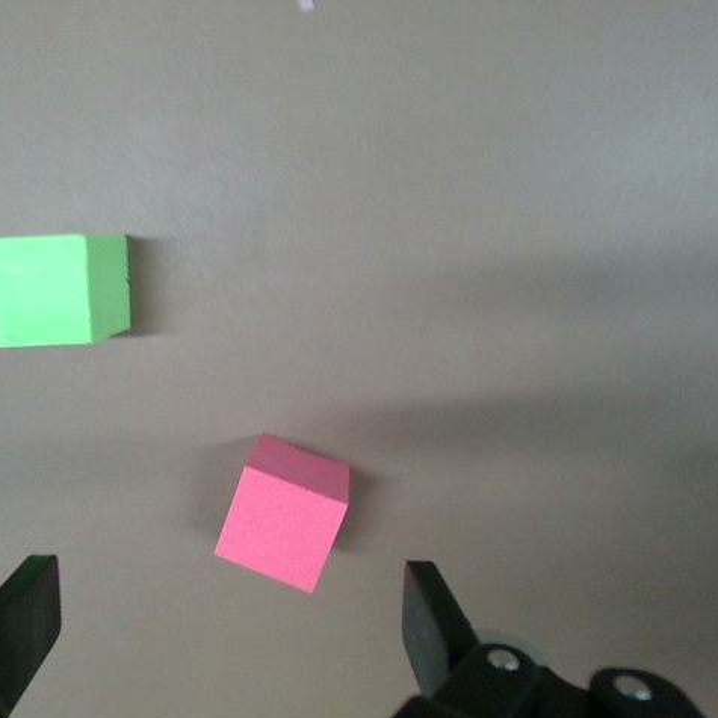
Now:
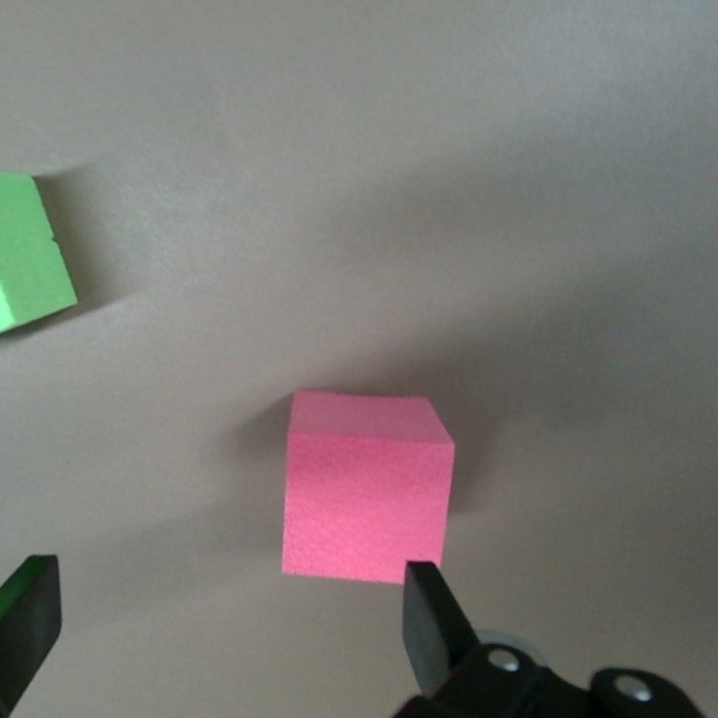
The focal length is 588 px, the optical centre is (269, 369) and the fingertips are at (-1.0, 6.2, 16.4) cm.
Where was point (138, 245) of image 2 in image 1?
[183, 302]
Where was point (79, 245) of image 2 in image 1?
[143, 289]
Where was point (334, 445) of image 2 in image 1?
[272, 482]
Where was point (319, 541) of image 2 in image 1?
[243, 544]
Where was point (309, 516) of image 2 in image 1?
[242, 525]
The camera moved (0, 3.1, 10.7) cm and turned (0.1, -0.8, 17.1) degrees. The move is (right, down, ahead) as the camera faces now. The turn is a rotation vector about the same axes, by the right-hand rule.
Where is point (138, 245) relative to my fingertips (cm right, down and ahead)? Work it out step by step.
Match in image 1: (183, 302)
Lens distortion: small
Corrected for the turn = (183, 302) rotated by (-0.1, 0.8, -17.1) degrees = (176, 330)
Parallax in y = 330 - 245 = 85 px
Pixels from centre = 330 - 369 = -39 px
Depth = (focal length * move down - pixels from centre * move ahead) / parallax = (588 * 3.1 - (-39) * 10.7) / 85 = (1822.8 - (-417.3)) / 85 = 2240.1 / 85 = 26.4 cm
Right of the camera = (x - centre x) * depth / focal length = (138 - 269) * 26.4 / 588 = -5.9 cm
Down from the camera = (y - centre y) * depth / focal length = (245 - 369) * 26.4 / 588 = -5.6 cm
From the fingertips = (right, down, depth) - fingertips = (-5.9, -5.6, 26.4) - (-1.0, 6.2, 16.4) = (-4.9, -11.8, 10.0) cm
Between the fingers? no
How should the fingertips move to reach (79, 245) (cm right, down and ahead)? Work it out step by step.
Match in image 1: (143, 289)
Lens distortion: small
Corrected for the turn = (143, 289) rotated by (-0.1, 0.8, -17.1) degrees = (134, 330)
Parallax in y = 330 - 245 = 85 px
Pixels from centre = 330 - 369 = -39 px
Depth = (focal length * move down - pixels from centre * move ahead) / parallax = (588 * 3.1 - (-39) * 10.7) / 85 = (1822.8 - (-417.3)) / 85 = 2240.1 / 85 = 26.4 cm
Right of the camera = (x - centre x) * depth / focal length = (79 - 269) * 26.4 / 588 = -8.5 cm
Down from the camera = (y - centre y) * depth / focal length = (245 - 369) * 26.4 / 588 = -5.6 cm
From the fingertips = (right, down, depth) - fingertips = (-8.5, -5.6, 26.4) - (-1.0, 6.2, 16.4) = (-7.5, -11.8, 10.0) cm
Between the fingers? no
